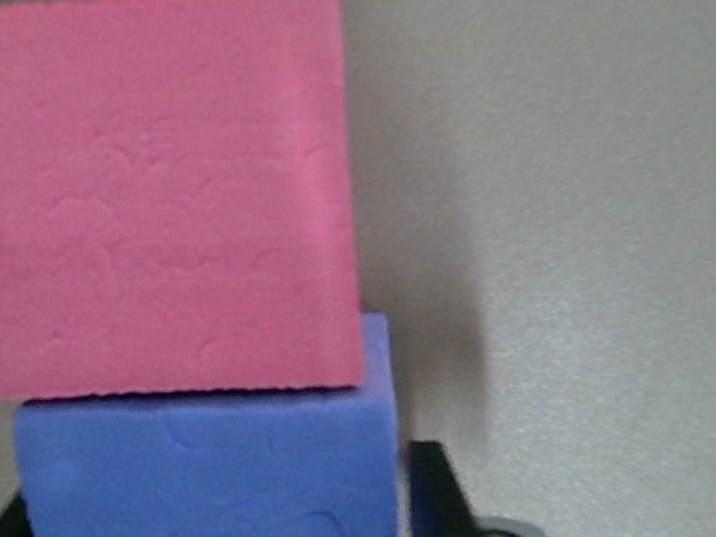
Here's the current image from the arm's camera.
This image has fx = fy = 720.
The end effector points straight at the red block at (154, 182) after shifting 11 mm left and 69 mm up.
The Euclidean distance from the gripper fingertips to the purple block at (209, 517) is 51 mm.
